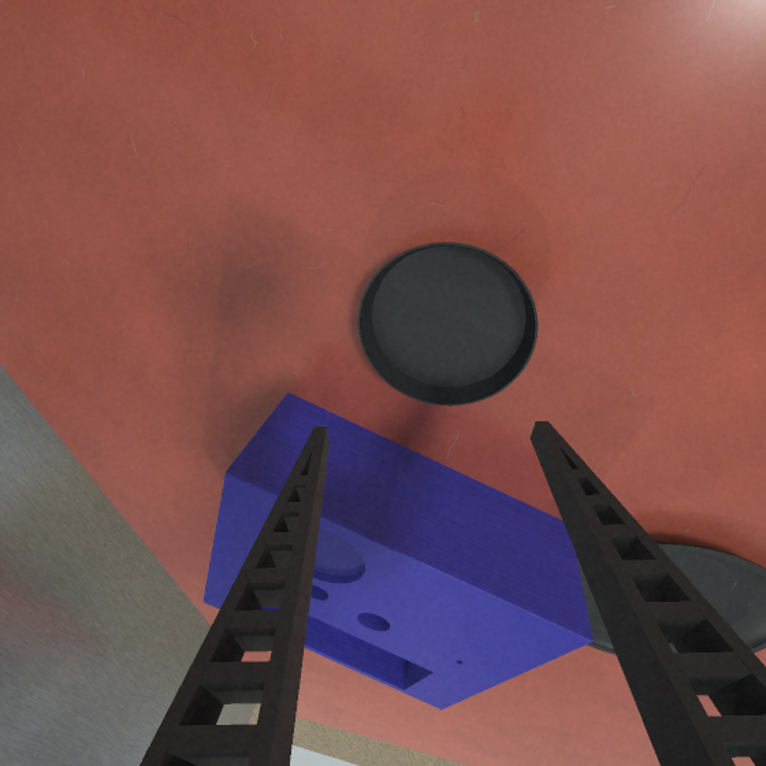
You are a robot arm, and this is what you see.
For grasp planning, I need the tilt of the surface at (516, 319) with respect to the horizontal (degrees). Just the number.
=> 0
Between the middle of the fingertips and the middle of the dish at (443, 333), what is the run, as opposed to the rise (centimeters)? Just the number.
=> 0.7
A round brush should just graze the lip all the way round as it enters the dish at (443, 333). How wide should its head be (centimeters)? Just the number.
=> 7.8
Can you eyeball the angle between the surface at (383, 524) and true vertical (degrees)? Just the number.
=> 0
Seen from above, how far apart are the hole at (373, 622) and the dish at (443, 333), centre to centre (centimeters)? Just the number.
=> 17.2
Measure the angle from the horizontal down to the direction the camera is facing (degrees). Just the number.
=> 54
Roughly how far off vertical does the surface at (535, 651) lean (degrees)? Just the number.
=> 90
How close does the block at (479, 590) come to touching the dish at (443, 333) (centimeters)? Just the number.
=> 4.8
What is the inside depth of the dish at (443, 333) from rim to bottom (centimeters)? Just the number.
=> 1.1
